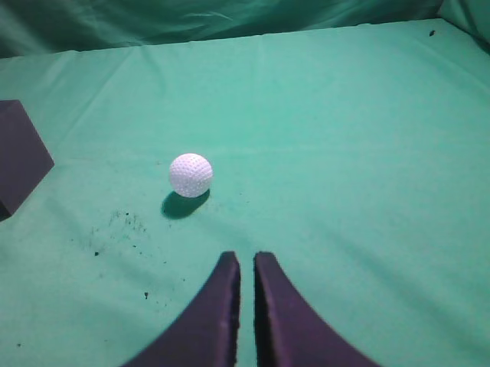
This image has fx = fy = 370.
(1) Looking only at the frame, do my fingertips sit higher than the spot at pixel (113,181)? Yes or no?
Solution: no
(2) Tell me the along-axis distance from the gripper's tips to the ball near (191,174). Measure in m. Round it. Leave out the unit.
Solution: 0.20
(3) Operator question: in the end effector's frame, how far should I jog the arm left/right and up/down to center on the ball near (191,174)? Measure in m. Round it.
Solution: 0.04 left, then 0.07 down
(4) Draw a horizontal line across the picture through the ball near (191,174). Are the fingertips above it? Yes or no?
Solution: no
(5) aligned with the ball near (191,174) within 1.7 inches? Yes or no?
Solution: no
